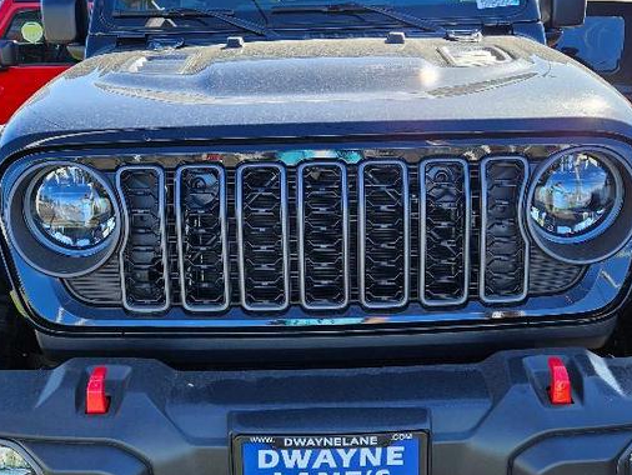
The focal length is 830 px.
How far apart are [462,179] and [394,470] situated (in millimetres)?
669

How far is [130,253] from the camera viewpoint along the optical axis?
1961 mm

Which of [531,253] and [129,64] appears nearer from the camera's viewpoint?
[531,253]

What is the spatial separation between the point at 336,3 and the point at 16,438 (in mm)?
1919

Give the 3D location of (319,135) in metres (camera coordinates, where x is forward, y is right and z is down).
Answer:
(1.83, 0.01, -0.23)

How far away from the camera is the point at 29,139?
1.87m

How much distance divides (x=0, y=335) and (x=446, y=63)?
146cm

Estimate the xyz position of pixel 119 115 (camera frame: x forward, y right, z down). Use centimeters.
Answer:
(193, -46, -28)

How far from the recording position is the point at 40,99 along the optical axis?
218 cm

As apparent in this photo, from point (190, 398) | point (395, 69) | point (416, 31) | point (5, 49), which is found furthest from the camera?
point (5, 49)

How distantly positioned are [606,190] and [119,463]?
127cm

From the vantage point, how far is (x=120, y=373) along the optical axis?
1829 mm

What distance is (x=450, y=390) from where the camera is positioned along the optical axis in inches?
71.1

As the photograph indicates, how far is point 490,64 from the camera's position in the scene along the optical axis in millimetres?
2360

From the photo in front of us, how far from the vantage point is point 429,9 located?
303 centimetres

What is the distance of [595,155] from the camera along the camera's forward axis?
1.90 metres

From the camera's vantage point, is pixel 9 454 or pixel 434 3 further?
pixel 434 3

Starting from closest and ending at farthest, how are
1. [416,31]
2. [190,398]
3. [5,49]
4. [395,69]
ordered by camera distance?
[190,398] → [395,69] → [416,31] → [5,49]

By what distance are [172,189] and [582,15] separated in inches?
81.0

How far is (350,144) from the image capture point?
1.84m

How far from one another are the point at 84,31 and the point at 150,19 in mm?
418

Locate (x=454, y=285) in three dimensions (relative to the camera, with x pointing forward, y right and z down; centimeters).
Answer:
(199, 33, 12)

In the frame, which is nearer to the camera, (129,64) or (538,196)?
(538,196)
